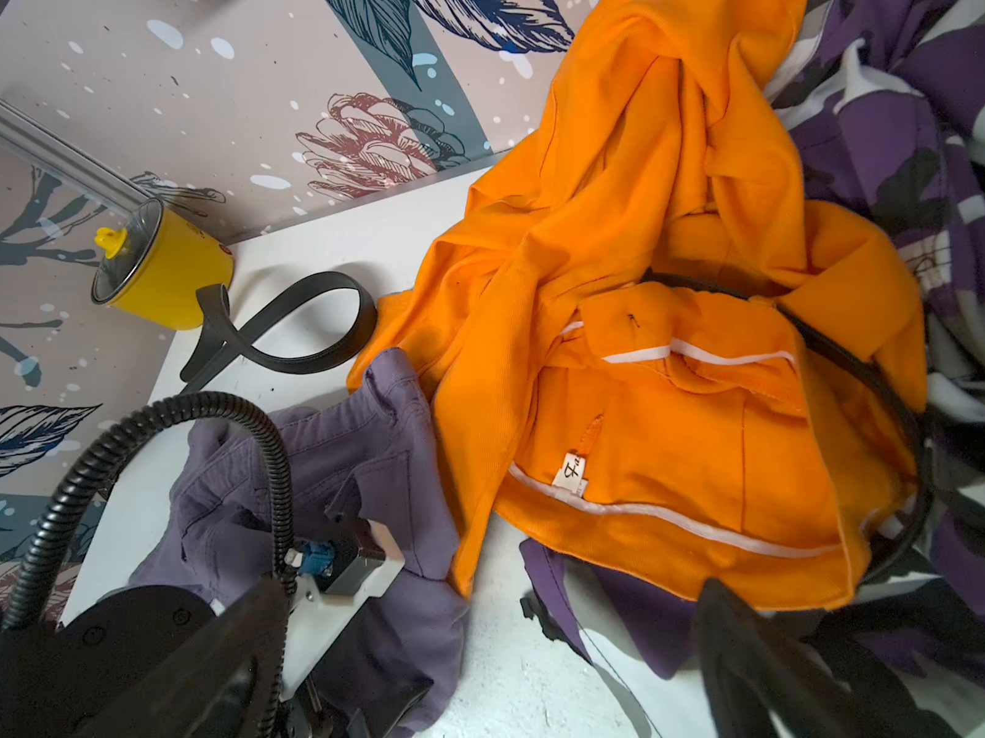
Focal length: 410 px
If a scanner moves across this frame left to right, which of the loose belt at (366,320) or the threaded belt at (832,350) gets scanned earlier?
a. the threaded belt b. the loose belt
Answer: b
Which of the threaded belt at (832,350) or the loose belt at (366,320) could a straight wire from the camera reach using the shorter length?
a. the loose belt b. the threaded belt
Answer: b
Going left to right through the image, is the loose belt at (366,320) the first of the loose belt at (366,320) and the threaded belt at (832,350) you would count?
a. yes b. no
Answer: a
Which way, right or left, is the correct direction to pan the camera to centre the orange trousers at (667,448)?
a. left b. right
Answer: b
